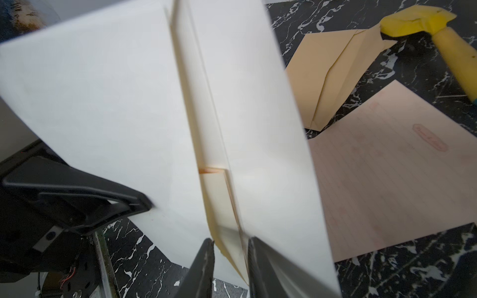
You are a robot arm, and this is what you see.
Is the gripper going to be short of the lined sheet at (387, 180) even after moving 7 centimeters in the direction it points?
Yes.

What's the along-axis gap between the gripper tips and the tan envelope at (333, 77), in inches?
Around 9.5 inches forward.

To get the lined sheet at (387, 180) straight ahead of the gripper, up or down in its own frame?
You'd move down.

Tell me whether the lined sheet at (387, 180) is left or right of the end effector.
Confirmed: right.

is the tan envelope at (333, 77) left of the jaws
No.

